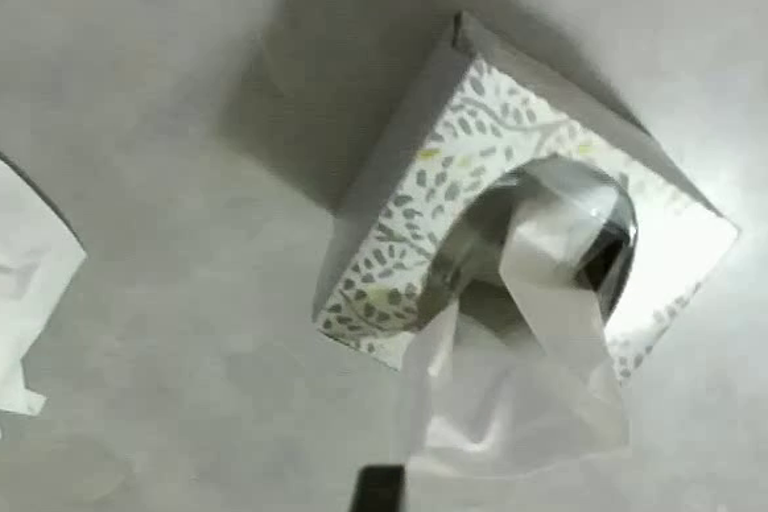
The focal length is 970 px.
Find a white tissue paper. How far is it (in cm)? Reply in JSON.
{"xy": [510, 396], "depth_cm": 31.1}
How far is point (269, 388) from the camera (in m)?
0.51
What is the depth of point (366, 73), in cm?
44.0
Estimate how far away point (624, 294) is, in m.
0.36
